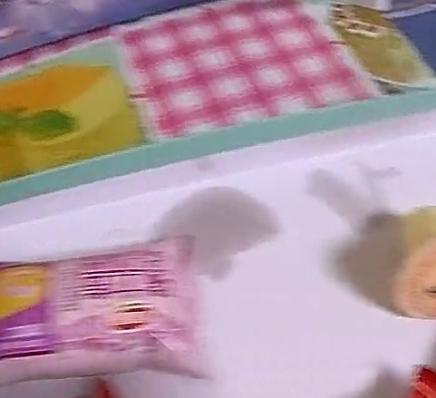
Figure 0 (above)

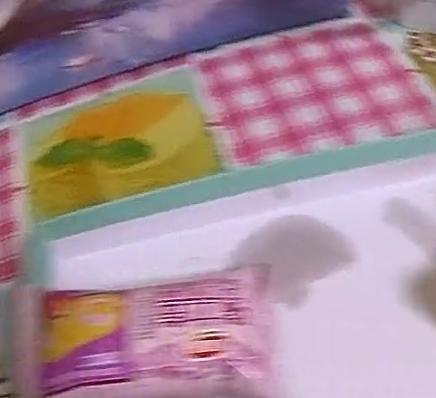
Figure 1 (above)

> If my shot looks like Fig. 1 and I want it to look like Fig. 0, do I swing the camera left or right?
Right
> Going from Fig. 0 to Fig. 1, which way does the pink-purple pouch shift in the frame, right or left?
Right
